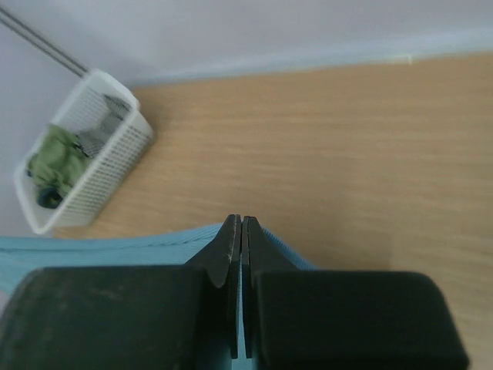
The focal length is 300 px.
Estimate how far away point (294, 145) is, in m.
0.524
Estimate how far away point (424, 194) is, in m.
0.405
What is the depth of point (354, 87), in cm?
50.9
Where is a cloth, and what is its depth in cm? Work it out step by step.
Location: (60, 162)
Edge pixels: (37, 200), (74, 135)
Apparent size = √((74 − 37)² + (200 − 135)²) = 75 px
Real size ≈ 17.4 cm
Distance from the camera = focal length × real size / apparent size = 300 × 17.4 / 75 = 69.6 cm
